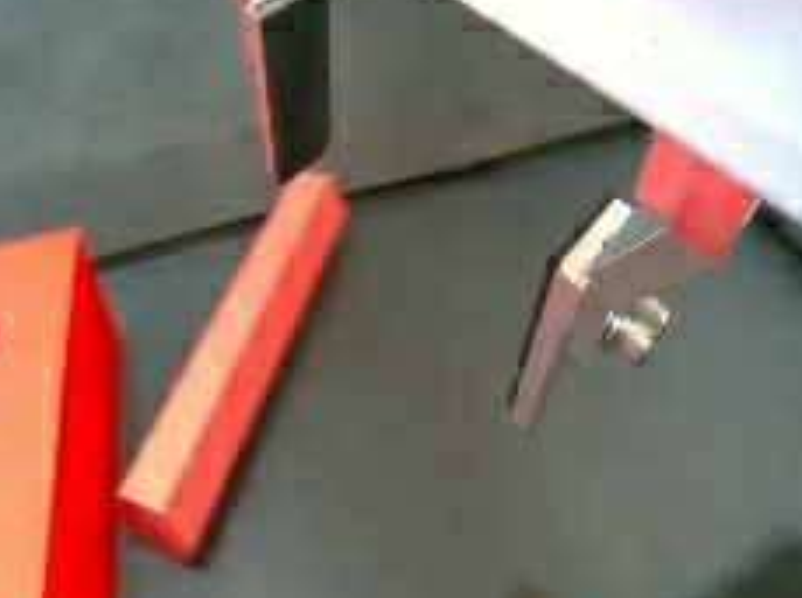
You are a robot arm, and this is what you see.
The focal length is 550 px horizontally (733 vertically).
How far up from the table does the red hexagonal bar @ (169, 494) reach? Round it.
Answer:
3 centimeters
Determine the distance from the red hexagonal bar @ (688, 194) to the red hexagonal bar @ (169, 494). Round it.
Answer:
16 centimeters
